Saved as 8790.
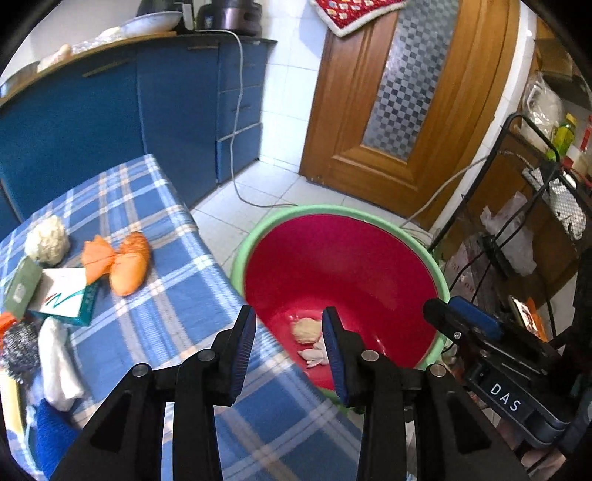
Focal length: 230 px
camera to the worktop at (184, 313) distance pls 15.8cm
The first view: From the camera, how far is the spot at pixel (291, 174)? 132.9cm
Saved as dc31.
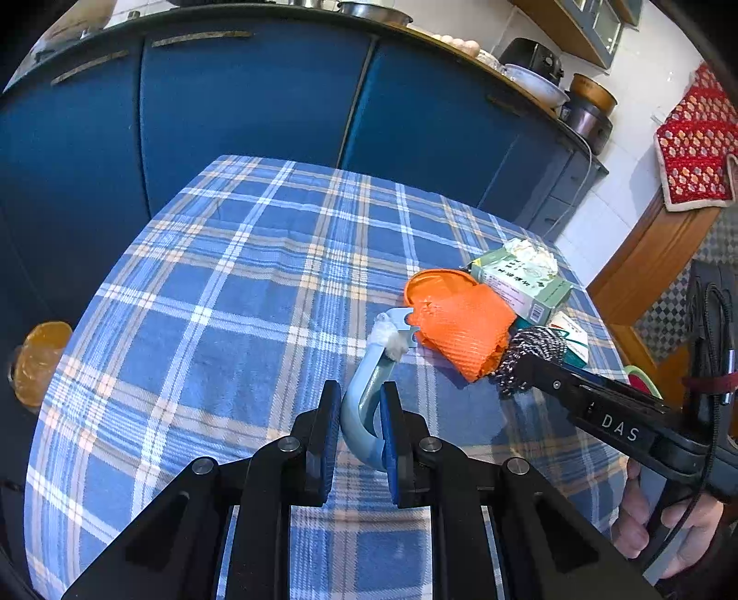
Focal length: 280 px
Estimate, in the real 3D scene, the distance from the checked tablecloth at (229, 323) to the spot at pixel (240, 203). 15.0cm
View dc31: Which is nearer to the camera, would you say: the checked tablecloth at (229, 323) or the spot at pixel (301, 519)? The spot at pixel (301, 519)
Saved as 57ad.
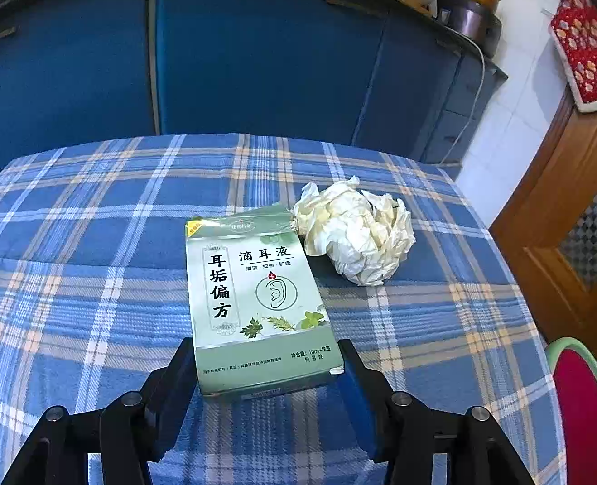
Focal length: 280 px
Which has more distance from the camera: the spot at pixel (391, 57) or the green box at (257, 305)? The spot at pixel (391, 57)
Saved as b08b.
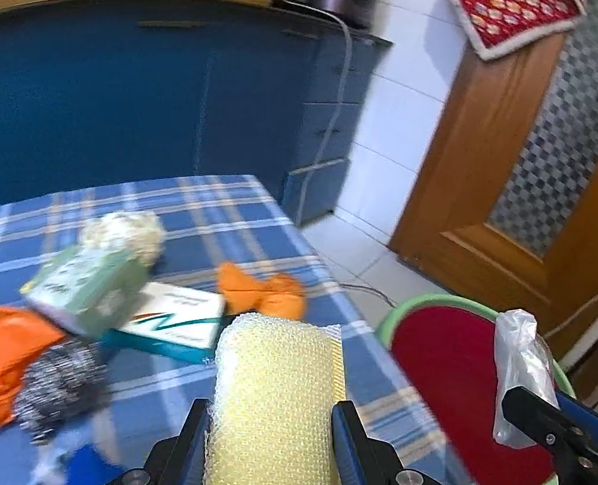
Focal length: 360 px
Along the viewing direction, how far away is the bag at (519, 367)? 16.1cm
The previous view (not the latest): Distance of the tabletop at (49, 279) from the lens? 12.2cm
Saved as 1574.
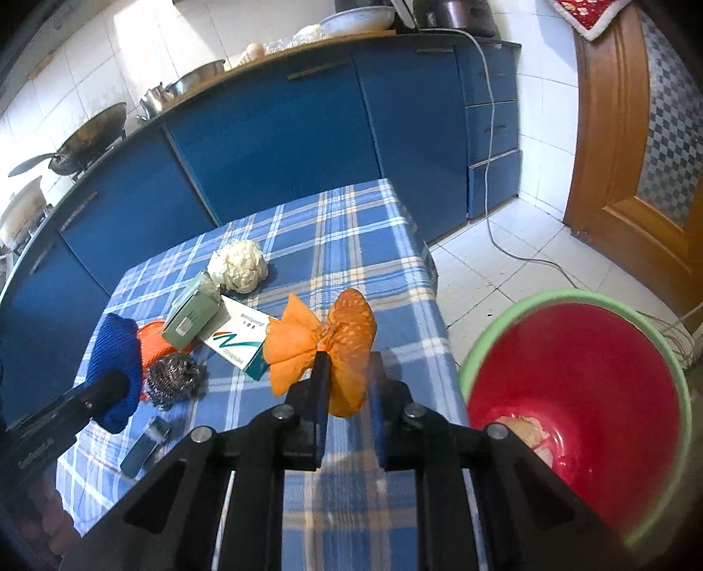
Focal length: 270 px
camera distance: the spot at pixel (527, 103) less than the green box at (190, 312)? No
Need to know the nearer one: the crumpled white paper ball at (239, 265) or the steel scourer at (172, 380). The steel scourer
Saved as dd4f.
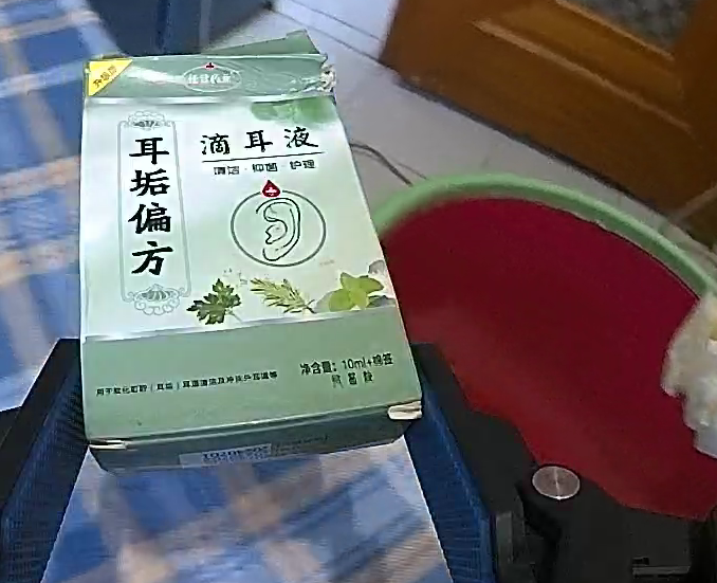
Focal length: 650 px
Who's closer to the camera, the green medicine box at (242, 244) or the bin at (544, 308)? The green medicine box
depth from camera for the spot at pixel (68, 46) 29.4cm
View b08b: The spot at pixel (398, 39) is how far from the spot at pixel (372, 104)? 28.9cm
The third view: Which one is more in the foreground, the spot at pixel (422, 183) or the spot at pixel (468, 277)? The spot at pixel (468, 277)
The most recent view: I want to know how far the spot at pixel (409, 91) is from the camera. 134.3cm
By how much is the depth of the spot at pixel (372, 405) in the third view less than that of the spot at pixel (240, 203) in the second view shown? 18.1cm
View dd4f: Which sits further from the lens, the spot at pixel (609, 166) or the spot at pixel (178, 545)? The spot at pixel (609, 166)
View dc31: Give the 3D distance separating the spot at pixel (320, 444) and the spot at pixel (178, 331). 13.1cm
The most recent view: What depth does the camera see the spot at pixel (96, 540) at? 16.8cm
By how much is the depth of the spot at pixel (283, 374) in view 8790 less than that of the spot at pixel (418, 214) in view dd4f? 19.1cm
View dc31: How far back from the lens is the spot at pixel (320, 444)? 7.7cm
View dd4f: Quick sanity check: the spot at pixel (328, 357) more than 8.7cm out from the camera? Yes
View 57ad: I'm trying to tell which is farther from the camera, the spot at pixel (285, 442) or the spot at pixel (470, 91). The spot at pixel (470, 91)
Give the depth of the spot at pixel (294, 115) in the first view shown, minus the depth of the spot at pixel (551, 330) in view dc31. 91.4cm
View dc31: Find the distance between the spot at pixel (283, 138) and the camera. 41.9cm
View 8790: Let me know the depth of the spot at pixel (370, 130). 95.1cm
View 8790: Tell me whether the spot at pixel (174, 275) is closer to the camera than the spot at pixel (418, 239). Yes
